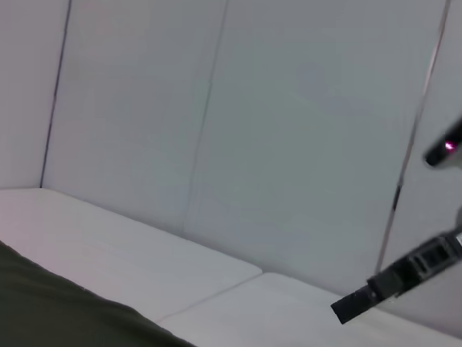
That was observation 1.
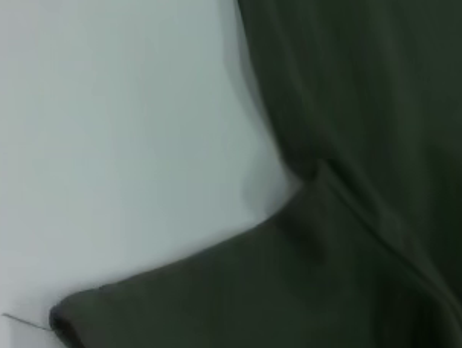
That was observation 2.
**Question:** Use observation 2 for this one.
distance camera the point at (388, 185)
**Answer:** 0.290 metres

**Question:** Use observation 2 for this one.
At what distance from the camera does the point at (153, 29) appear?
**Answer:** 0.291 metres

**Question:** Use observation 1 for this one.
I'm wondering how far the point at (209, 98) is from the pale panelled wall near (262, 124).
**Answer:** 0.124 metres

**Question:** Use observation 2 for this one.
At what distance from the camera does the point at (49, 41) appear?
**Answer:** 0.270 metres

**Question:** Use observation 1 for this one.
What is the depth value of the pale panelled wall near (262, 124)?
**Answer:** 0.876 metres

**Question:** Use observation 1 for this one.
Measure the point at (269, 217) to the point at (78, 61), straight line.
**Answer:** 0.545 metres

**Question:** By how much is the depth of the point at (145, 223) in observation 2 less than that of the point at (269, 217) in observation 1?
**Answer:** 0.627 metres

